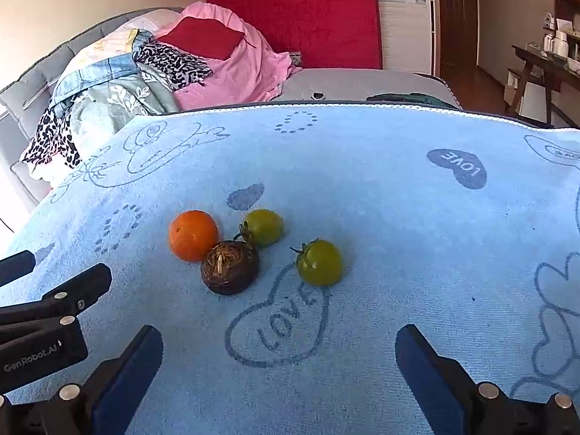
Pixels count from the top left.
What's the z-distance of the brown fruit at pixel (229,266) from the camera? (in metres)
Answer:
0.193 metres
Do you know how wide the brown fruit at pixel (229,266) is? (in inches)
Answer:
1.5 inches
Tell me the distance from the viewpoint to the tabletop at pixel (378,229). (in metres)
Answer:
0.222 metres
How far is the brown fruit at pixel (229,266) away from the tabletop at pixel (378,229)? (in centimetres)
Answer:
11.5 centimetres
